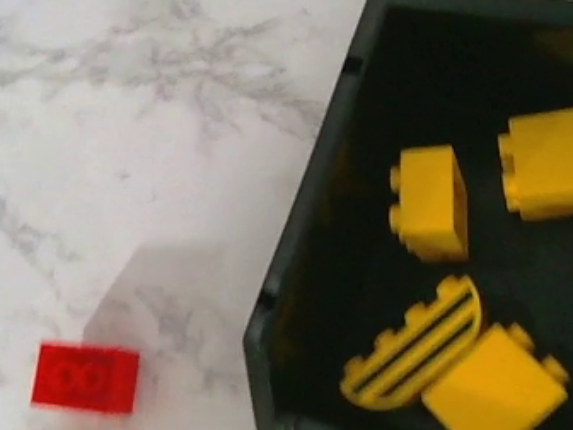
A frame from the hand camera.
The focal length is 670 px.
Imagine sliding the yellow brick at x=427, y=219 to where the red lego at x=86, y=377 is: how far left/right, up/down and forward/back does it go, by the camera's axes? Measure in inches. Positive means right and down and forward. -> [-5.6, +2.9, +3.0]
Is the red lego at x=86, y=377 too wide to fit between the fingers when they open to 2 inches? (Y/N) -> N
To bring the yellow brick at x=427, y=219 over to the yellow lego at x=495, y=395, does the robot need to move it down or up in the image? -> down
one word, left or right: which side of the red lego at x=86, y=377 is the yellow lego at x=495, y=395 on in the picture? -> right
